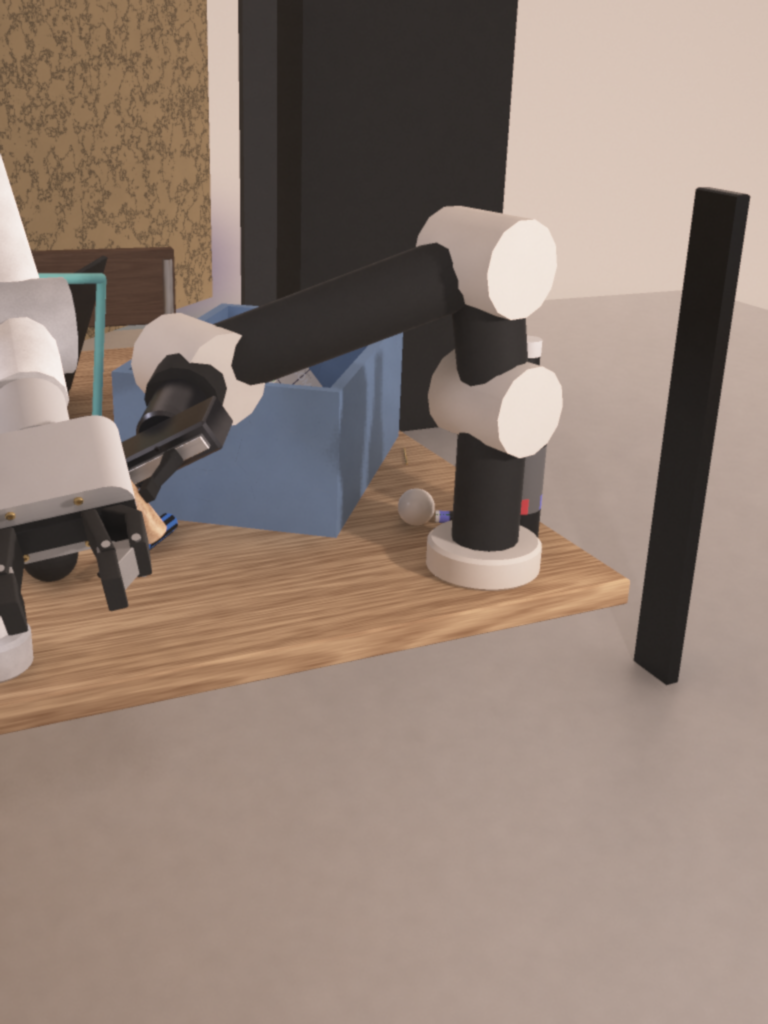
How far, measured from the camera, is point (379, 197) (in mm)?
4097

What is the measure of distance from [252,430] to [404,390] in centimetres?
316.2

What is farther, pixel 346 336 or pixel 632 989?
pixel 632 989

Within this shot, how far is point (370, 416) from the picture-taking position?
1.44m

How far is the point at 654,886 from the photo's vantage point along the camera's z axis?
2.10m

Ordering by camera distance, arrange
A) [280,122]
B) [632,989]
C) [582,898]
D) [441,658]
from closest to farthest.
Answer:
1. [632,989]
2. [582,898]
3. [441,658]
4. [280,122]

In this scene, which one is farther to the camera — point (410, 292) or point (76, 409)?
point (76, 409)

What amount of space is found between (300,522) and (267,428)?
4.50 inches

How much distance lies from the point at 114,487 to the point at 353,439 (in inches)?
30.19

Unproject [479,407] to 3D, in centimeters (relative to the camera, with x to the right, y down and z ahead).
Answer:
(9.3, -10.2, 114.0)

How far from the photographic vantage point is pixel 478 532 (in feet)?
3.95

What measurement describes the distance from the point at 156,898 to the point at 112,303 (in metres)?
1.71

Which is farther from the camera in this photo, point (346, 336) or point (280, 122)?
point (280, 122)

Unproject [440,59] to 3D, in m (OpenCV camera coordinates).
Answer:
(0.194, -1.555, 4.017)

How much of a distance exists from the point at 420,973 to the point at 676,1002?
1.335 ft

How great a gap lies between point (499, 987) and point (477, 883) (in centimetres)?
24.7

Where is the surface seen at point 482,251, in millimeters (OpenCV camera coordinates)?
(89, -235, 1056)

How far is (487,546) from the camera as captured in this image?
1.21 m

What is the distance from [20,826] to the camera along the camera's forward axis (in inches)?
86.49

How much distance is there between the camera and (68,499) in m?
0.59

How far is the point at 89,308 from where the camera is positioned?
1.72 metres

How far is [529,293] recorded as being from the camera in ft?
3.60

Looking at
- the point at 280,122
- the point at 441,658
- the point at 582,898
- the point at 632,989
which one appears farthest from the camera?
the point at 280,122
